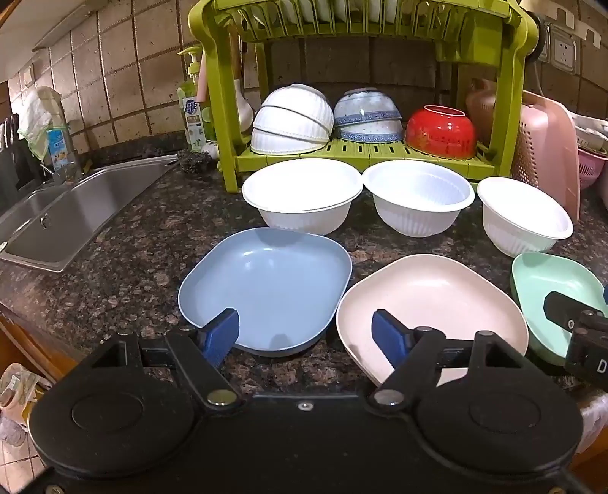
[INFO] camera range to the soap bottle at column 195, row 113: 21 inches
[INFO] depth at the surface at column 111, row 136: 27 inches
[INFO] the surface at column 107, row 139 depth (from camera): 27 inches
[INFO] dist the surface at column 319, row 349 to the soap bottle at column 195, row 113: 22 inches
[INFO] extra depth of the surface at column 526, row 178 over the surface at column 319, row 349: 5 inches
